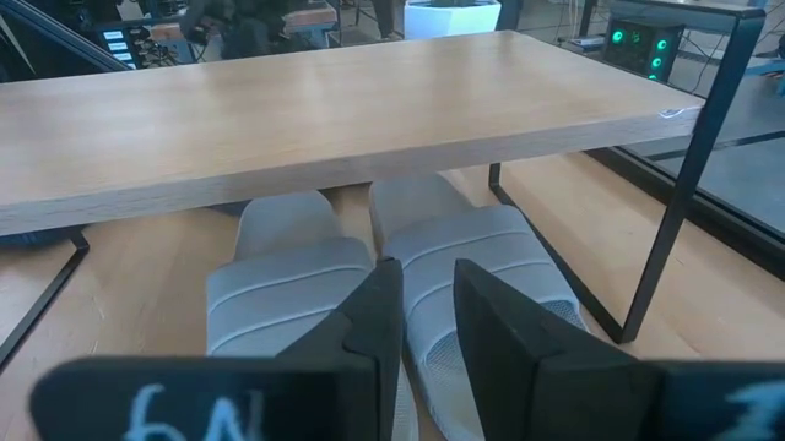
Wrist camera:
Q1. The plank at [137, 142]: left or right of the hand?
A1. left

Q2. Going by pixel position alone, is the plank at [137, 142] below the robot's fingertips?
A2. no

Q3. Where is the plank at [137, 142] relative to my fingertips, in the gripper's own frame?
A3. 11.5 cm left / 2.8 cm up / 6.9 cm forward

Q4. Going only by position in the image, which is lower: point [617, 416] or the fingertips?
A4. point [617, 416]

